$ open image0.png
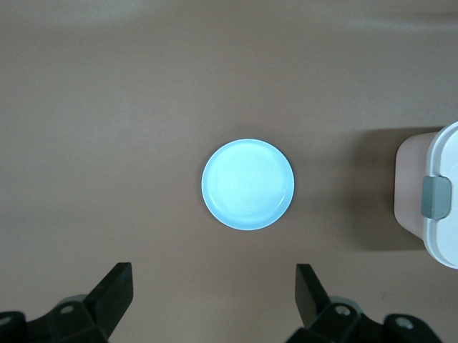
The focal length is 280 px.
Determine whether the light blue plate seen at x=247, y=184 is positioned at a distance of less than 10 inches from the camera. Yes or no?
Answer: No.
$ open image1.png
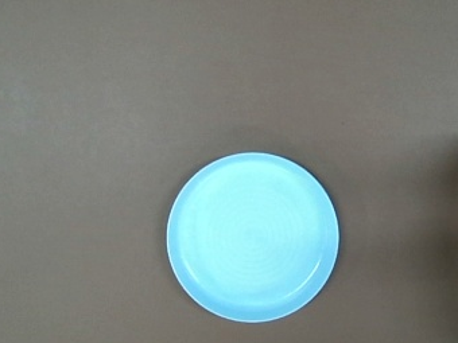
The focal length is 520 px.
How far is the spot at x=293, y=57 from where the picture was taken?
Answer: 22.4 inches.
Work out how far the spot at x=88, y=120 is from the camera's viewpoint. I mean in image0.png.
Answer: 22.3 inches.
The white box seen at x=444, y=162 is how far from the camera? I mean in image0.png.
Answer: 16.2 inches.
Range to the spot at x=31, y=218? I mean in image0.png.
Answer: 23.4 inches.
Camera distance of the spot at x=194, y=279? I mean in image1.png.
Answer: 22.7 inches.
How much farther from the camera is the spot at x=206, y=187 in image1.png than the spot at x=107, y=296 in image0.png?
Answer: 17.8 inches.
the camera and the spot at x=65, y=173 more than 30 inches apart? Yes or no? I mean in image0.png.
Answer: No.
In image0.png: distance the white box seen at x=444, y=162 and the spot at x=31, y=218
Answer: 30.7 inches.
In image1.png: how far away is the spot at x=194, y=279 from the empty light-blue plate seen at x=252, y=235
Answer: 3.1 inches.
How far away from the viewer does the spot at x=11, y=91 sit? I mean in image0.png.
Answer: 22.1 inches.
